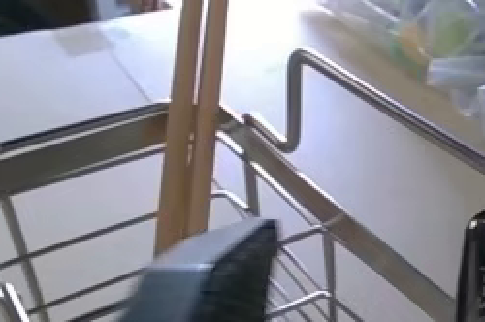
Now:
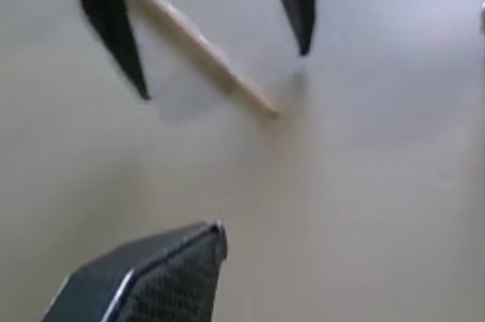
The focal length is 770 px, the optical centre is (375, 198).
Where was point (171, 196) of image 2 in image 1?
out of view
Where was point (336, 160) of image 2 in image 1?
out of view
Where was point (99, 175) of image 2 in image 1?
out of view
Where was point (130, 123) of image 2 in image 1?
out of view
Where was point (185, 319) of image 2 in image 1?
on the gripper
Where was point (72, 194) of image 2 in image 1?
out of view
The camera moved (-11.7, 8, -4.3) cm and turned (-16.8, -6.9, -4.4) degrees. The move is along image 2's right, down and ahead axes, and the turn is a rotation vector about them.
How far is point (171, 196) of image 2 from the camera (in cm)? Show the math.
Same point in image 1: out of view, so can't triangulate
Depth ≈ 30.5 cm
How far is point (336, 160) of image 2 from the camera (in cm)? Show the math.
Same point in image 1: out of view, so can't triangulate
Depth ≈ 31.6 cm
